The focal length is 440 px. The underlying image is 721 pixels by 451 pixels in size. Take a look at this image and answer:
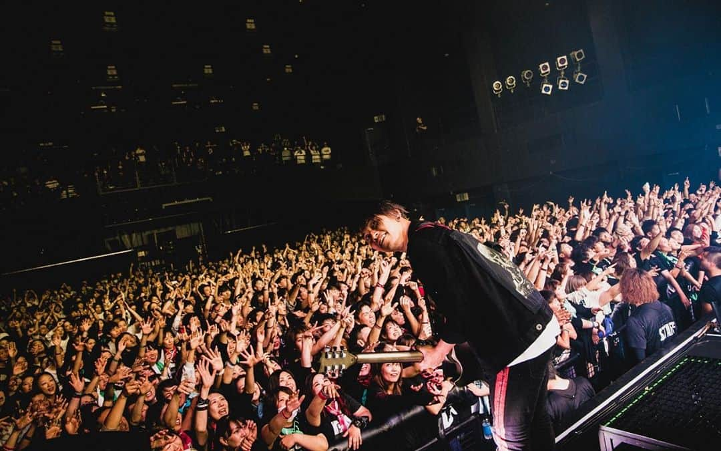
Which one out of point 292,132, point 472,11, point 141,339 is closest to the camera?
point 141,339

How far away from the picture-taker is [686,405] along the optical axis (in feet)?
4.91

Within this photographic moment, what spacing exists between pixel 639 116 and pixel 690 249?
3994 millimetres

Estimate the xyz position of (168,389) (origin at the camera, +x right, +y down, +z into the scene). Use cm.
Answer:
(-99, 84, 225)

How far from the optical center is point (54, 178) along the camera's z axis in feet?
12.5

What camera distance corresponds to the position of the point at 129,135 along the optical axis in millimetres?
4375

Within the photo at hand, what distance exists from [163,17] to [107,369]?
412 centimetres

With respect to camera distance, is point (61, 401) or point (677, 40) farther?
point (677, 40)

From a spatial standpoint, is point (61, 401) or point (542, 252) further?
point (542, 252)

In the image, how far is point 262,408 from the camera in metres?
2.26

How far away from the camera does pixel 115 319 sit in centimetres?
336

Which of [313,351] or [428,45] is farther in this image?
[428,45]

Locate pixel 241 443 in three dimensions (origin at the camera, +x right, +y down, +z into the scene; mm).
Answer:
(-561, 1024, 2059)

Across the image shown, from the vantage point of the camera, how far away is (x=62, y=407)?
7.57 feet

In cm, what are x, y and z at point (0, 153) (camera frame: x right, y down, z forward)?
(-301, -60, 365)

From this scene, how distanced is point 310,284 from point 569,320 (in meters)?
2.15

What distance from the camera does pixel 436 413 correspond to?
2432mm

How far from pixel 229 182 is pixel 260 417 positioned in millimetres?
3081

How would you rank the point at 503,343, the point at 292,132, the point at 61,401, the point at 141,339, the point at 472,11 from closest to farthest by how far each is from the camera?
the point at 503,343, the point at 61,401, the point at 141,339, the point at 292,132, the point at 472,11

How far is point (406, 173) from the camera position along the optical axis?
24.8 ft

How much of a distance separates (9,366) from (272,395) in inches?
74.5

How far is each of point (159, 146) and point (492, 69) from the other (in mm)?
7233

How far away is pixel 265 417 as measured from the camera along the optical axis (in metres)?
2.21
